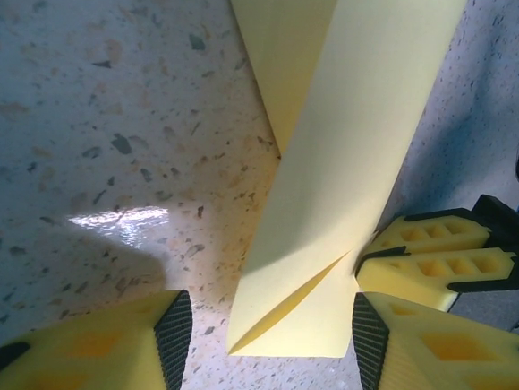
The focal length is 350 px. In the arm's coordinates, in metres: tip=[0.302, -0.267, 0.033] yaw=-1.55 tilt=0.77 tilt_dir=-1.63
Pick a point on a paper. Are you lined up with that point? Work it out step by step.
Paper: pixel (315, 287)
Going straight down, the gripper lands at: (221, 264)
Error right in the image ≈ 0.042 m
Error up in the image ≈ -0.038 m
Image right, in the arm's axes = (cos(yaw), sin(yaw)) = (cos(-1.55), sin(-1.55)) = (0.021, -1.000)
Image up, in the arm's axes = (-sin(yaw), cos(yaw)) = (1.000, 0.021)
Move = error right × image right + error up × image up = 0.042 × (0.021, -1.000) + (-0.038) × (1.000, 0.021) = (-0.037, -0.043) m
Target = tip + move = (0.302, -0.267) + (-0.037, -0.043) = (0.265, -0.310) m
Length of the move = √((-0.037)² + (-0.043)²) = 0.057 m
Lined up (within 0.02 m)? 0.057 ≥ 0.02, so no
